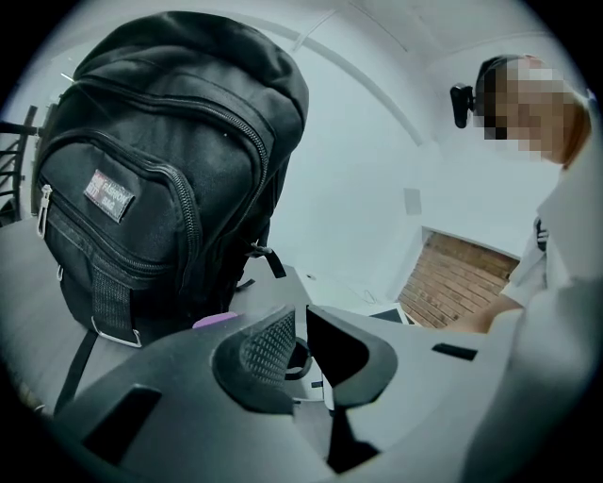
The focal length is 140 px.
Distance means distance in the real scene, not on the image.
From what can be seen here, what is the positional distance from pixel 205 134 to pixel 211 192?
4.2cm

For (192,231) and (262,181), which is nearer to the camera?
(192,231)

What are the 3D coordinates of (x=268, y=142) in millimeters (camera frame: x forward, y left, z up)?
(91, 24, 69)

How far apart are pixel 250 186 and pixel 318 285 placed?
74.6 centimetres

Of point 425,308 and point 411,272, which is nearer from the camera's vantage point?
point 425,308

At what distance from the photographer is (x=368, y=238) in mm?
954

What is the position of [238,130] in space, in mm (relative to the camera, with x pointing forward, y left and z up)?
(71, 38, 65)

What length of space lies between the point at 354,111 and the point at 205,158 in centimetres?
107.3

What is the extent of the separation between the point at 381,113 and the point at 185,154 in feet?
4.18

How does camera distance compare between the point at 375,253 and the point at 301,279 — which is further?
the point at 375,253

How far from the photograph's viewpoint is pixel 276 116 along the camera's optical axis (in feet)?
0.30

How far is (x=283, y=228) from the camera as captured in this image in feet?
2.59

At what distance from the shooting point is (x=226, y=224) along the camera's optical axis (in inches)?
3.90

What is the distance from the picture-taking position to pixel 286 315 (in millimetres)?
91

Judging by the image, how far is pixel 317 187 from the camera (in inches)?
30.73

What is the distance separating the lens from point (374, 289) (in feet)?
3.47

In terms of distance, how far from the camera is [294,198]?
2.510 feet

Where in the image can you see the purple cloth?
(216, 321)
